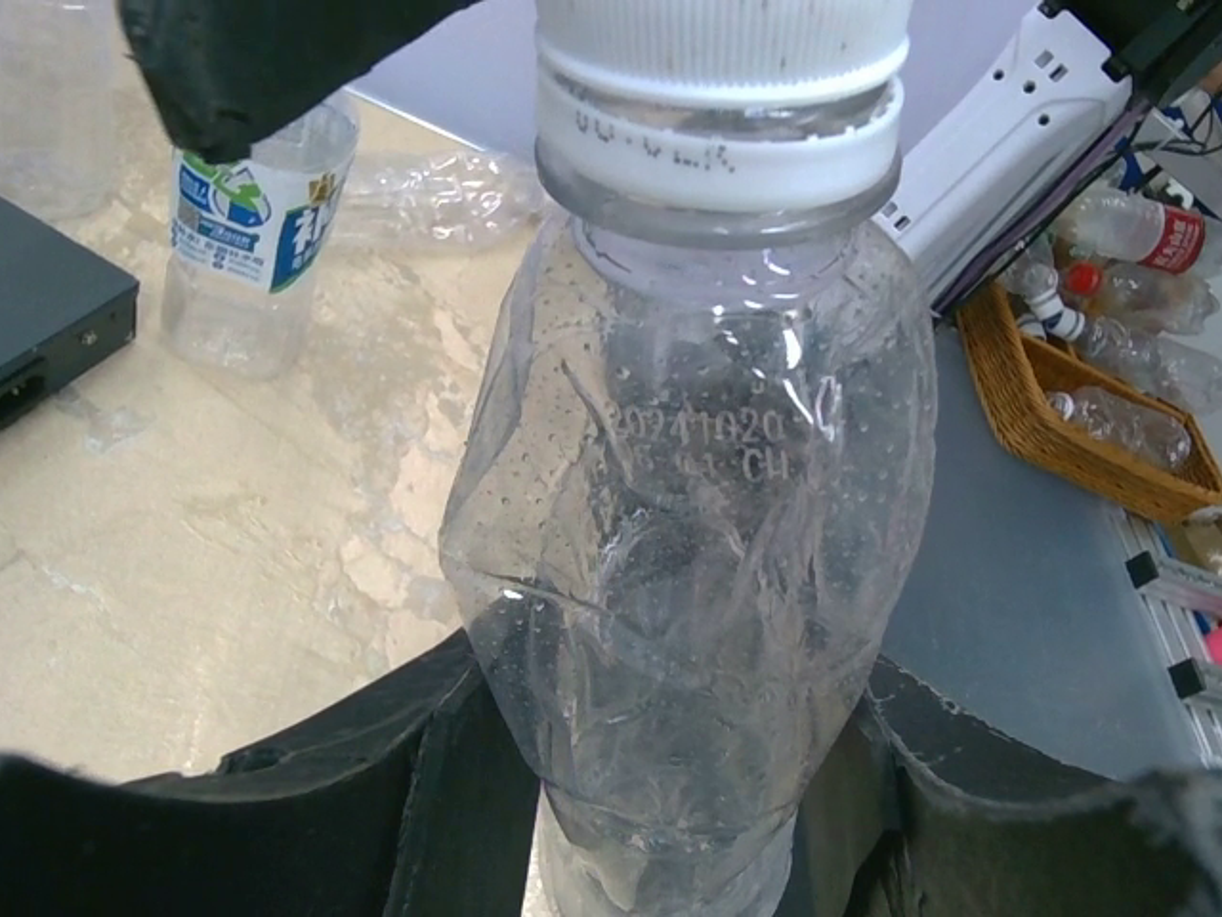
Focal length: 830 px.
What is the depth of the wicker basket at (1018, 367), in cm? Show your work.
True size ≈ 30.6 cm
Edge pixels: (964, 342), (1208, 506)
Size in the image = sqrt((1208 - 964)^2 + (506 - 342)^2) = 294 px
Distance from the camera = focal length * true size / size in the image = 830 * 30.6 / 294 = 86.4 cm
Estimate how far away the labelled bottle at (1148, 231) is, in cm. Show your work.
True size ≈ 6.3 cm
Edge pixels: (1141, 262), (1156, 200)
Size in the image = sqrt((1156 - 1141)^2 + (262 - 200)^2) = 64 px
Distance from the camera = focal length * true size / size in the image = 830 * 6.3 / 64 = 81.7 cm
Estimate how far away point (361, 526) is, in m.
0.429
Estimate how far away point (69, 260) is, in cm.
38.0
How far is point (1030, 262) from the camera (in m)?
0.866
